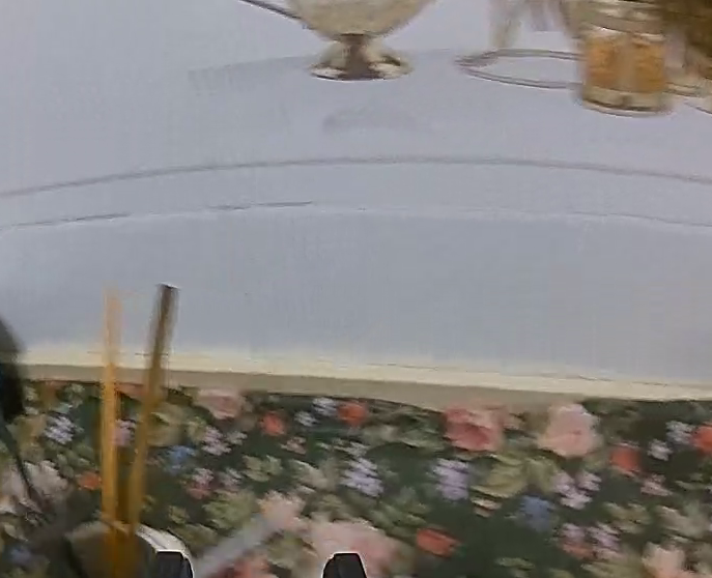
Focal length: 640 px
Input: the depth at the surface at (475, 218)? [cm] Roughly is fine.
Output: roughly 39 cm
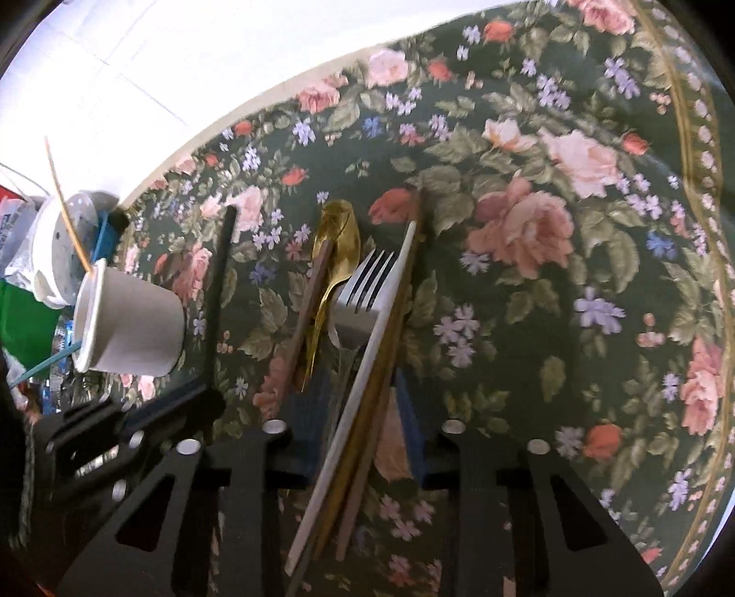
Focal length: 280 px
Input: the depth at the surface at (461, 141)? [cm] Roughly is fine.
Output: roughly 15 cm
